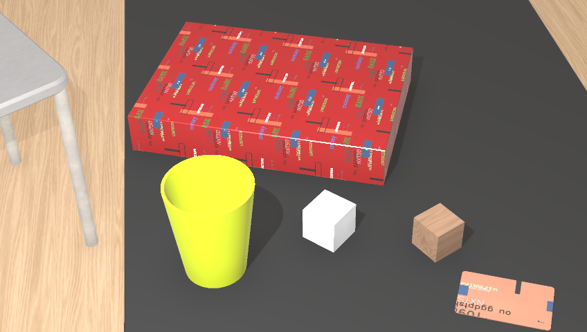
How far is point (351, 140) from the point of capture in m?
0.990

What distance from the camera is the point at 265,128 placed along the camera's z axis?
1009 millimetres

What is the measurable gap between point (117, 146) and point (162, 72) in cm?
138.7

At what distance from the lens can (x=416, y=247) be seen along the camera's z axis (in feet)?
3.070

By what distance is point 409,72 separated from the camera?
1121 millimetres

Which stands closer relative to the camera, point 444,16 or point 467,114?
point 467,114

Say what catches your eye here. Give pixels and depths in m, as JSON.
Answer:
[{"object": "card", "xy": [505, 300], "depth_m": 0.880}, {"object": "box", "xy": [276, 102], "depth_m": 1.044}, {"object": "cube", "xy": [329, 220], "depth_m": 0.913}, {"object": "cup", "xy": [213, 234], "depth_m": 0.842}]

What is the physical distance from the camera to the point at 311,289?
35.28 inches

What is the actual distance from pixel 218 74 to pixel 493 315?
422mm

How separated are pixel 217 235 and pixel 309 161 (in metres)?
0.198

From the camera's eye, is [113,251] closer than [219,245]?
No

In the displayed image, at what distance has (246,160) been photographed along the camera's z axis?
1.030 m

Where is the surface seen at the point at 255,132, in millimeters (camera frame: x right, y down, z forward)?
(-40, -35, 1004)

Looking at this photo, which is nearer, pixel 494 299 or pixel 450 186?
pixel 494 299

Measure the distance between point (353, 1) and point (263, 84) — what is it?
29.0 centimetres

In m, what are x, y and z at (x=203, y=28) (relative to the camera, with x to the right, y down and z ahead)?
(-0.110, -0.169, 1.165)

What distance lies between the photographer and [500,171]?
1.022 meters

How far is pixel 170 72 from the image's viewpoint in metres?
1.091
